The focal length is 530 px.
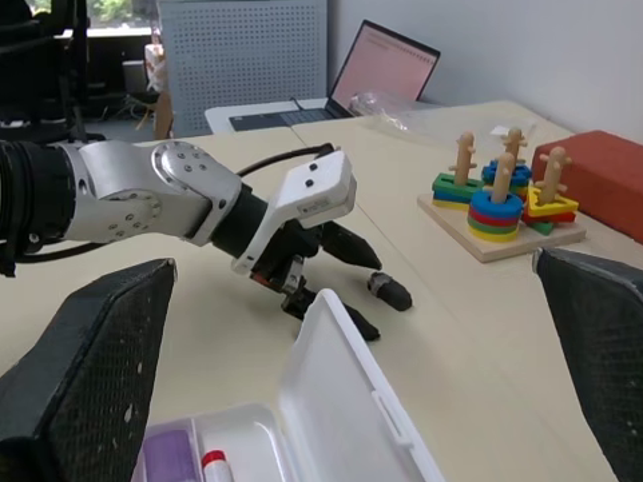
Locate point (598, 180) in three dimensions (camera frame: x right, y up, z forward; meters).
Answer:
(0.287, 0.063, 0.552)

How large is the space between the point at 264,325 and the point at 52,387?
348mm

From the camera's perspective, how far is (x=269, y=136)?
0.750 metres

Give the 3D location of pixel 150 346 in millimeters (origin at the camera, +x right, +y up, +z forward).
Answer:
(-29, -18, 90)

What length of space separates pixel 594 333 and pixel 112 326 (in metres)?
0.073

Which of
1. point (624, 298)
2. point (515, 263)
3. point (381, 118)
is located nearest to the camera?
point (624, 298)

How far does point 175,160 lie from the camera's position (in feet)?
1.126

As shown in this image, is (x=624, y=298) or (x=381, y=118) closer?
(x=624, y=298)

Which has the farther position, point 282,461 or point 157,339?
point 282,461

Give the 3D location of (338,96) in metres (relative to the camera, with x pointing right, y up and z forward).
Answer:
(0.040, 0.337, 1.224)

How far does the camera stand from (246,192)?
0.377 meters

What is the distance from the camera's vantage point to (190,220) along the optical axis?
1.180 feet

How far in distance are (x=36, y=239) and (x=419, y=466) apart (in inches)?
9.23

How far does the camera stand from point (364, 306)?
43.2 cm

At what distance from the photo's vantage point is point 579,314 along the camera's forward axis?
8.9 cm

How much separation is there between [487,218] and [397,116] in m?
0.313

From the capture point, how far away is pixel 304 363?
1.002ft

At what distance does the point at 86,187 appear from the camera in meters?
0.302

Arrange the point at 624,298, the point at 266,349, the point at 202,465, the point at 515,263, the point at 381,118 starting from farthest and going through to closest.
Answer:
1. the point at 381,118
2. the point at 515,263
3. the point at 266,349
4. the point at 202,465
5. the point at 624,298

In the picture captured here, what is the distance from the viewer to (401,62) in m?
1.040

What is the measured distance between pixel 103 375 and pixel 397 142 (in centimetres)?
70.4

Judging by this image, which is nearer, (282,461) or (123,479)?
(123,479)

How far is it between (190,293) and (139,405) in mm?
359
